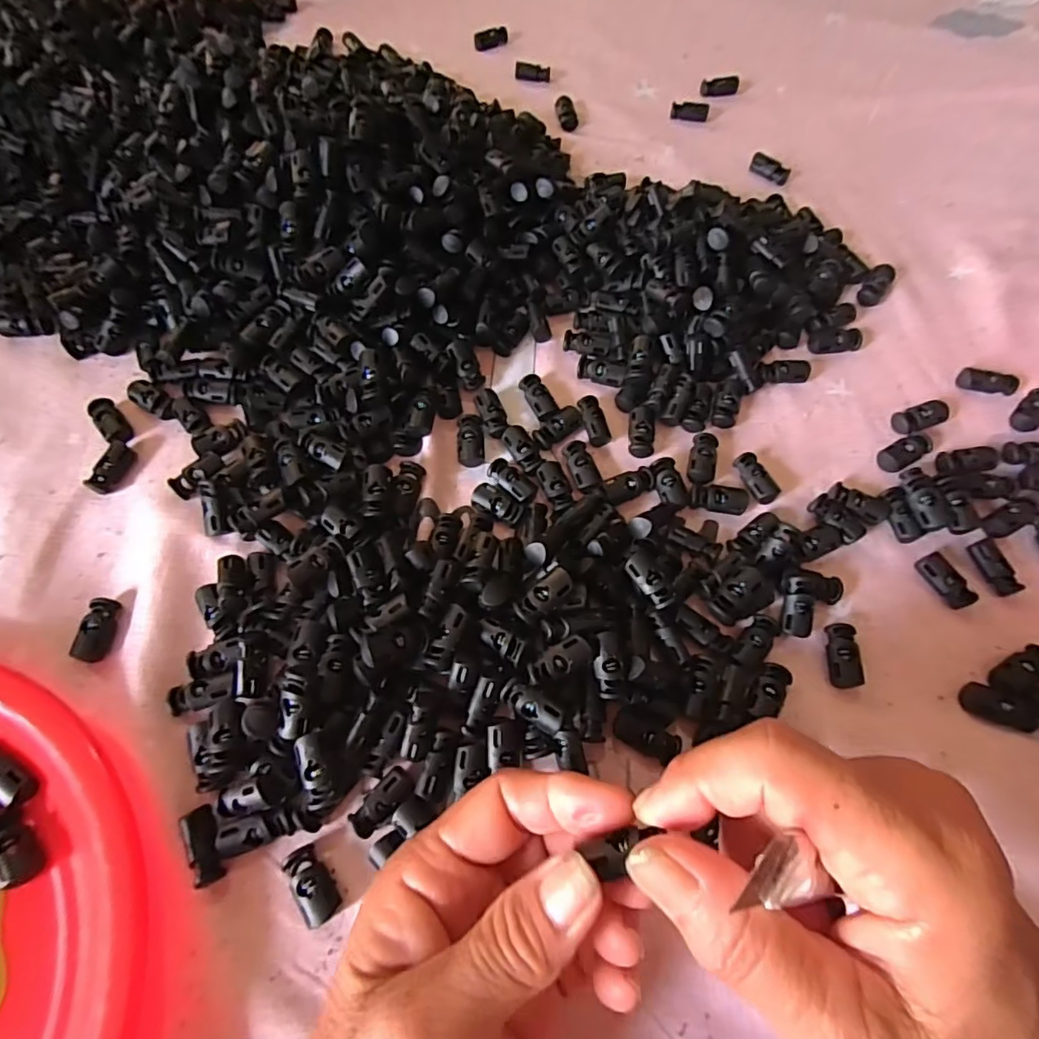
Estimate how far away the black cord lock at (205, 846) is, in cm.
21.4
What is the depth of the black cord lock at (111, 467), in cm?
28.7
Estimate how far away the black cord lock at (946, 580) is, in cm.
26.6
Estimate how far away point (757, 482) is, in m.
0.283
